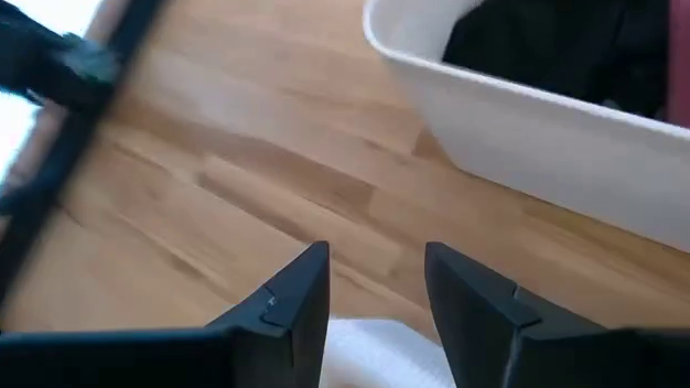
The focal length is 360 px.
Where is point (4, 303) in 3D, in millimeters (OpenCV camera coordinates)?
(-511, 165, 543)

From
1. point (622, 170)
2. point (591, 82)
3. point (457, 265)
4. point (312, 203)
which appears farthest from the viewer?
point (312, 203)

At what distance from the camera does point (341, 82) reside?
419 mm

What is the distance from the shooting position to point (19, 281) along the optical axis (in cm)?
54.3

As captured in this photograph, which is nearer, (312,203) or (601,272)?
(601,272)

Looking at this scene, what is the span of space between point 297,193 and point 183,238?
0.164m

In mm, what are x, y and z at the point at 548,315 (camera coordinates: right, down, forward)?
(36, 21, 62)

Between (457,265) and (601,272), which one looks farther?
(601,272)

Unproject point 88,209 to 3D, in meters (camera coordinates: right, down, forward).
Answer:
(-0.374, 0.023, 0.524)

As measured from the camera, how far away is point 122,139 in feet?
1.749

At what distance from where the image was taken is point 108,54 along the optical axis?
1.820 ft

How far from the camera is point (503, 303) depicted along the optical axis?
6.7cm

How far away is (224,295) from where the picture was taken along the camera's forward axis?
41.1 centimetres

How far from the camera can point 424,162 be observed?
1.191 feet

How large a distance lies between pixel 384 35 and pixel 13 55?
1.672 feet

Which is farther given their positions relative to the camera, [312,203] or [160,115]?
[160,115]

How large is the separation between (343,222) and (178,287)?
0.226 metres

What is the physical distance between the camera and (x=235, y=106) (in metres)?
0.469

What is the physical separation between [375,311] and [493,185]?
0.543 feet

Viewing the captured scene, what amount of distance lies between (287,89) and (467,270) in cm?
40.4

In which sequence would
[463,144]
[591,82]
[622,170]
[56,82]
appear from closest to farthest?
[622,170] → [591,82] → [463,144] → [56,82]

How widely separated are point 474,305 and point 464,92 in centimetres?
10.7

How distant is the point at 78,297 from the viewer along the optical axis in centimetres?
49.3
